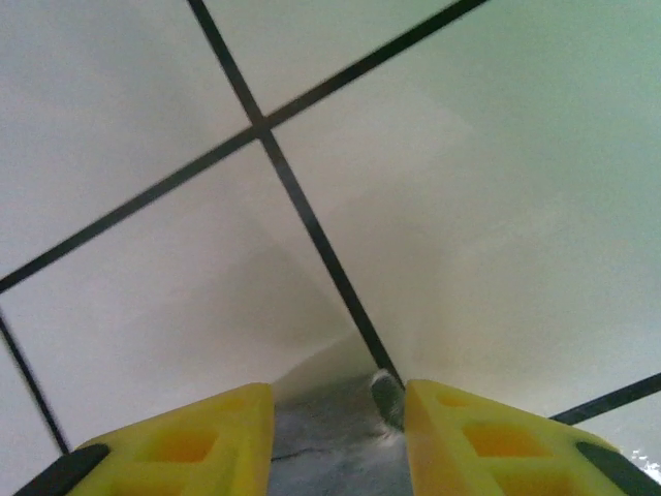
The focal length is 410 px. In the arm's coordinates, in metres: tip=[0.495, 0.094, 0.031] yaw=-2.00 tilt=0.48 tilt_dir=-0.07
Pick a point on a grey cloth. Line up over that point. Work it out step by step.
Grey cloth: at (338, 443)
Where the gripper would land: (348, 381)
Error right in the picture ≈ -0.004 m
Error up in the picture ≈ -0.017 m
Picture right, in the arm's axes = (cos(yaw), sin(yaw)) = (cos(-2.00), sin(-2.00)) = (-0.416, -0.909)
Picture up, in the arm's axes = (-sin(yaw), cos(yaw)) = (0.909, -0.416)
Move = error right · picture right + error up · picture up = -0.004 · (-0.416, -0.909) + (-0.017) · (0.909, -0.416) = (-0.014, 0.011) m
Target = tip + move = (0.495, 0.094) + (-0.014, 0.011) = (0.481, 0.105) m
Length of the move = √((-0.014)² + 0.011²) = 0.018 m
Already lined up (within 0.02 m)? 0.018 < 0.02, so yes
